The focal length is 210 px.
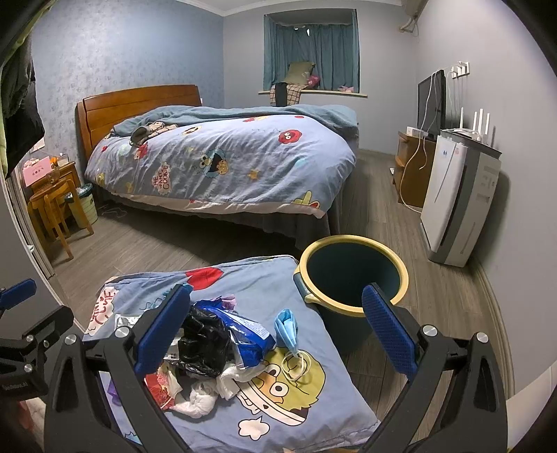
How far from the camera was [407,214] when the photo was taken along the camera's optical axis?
4.033ft

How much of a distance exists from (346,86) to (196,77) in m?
2.317

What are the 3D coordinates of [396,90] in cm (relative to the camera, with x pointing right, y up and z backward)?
(165.5, 188.6, -213.9)

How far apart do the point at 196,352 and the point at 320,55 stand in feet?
13.320

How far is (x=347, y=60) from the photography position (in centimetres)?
255.2

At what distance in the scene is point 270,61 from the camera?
2635 millimetres

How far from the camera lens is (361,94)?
93.89 inches

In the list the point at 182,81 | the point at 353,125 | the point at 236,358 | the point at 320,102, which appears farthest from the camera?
the point at 320,102

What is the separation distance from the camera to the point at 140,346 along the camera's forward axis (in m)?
0.062

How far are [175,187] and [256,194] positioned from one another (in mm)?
447

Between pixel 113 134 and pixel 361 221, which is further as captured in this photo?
pixel 113 134

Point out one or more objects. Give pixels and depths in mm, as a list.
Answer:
- cushion [306,394]: 252 mm
- face mask [287,326]: 322 mm
- floor [156,247]: 958 mm
- bucket [351,279]: 599 mm
- bed [222,164]: 761 mm
- air purifier [456,202]: 662 mm

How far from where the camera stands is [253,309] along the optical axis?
1.323ft

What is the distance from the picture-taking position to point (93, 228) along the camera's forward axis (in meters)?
1.140

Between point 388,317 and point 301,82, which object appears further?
point 301,82

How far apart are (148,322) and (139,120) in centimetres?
198.7

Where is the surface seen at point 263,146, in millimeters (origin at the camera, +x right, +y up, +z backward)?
(-41, 272, -681)

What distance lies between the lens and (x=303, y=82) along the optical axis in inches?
112.71
